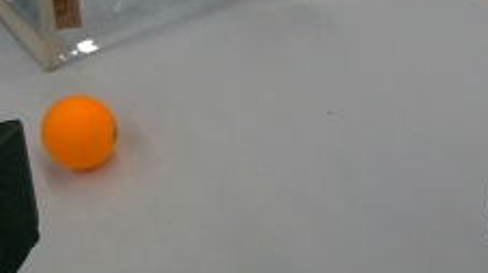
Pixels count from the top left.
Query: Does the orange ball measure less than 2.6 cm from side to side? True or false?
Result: False
